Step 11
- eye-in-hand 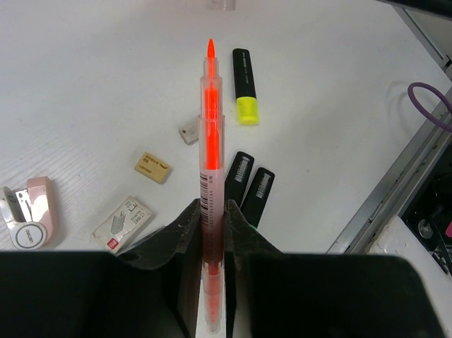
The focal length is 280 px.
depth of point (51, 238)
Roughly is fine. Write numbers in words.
Twenty-five centimetres.
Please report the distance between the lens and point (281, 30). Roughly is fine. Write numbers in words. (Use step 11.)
Forty-one centimetres.
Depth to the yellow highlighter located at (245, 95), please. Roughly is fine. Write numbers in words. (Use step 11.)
Thirty-five centimetres.
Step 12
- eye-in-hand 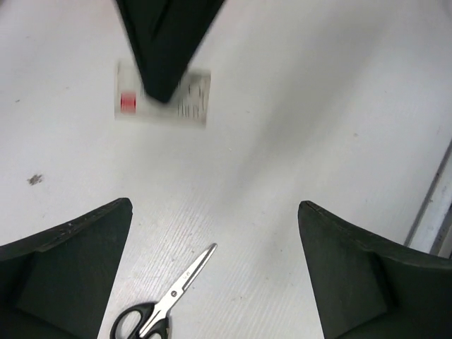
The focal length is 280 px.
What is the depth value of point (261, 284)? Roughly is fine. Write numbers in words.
Thirty centimetres.
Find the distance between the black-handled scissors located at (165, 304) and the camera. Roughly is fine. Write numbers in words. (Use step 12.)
Thirty-one centimetres.
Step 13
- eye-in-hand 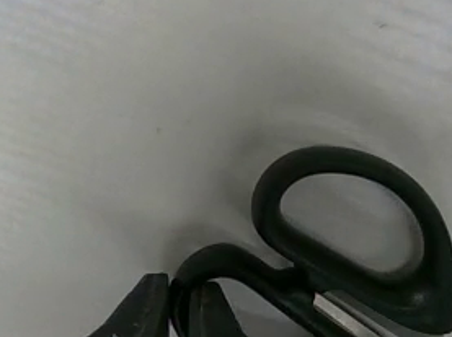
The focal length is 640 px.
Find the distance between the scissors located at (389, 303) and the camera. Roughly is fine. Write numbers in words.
Fifteen centimetres.
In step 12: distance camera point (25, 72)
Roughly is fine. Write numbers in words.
Forty-two centimetres.
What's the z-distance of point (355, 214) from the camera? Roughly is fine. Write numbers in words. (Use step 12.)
Thirty centimetres.
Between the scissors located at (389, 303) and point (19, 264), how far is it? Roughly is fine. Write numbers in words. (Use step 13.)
Nine centimetres.
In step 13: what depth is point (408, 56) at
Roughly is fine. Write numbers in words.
Fourteen centimetres.
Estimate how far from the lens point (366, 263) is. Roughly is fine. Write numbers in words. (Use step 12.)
Eight centimetres.
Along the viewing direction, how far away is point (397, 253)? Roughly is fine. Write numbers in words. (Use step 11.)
Thirty-nine centimetres.
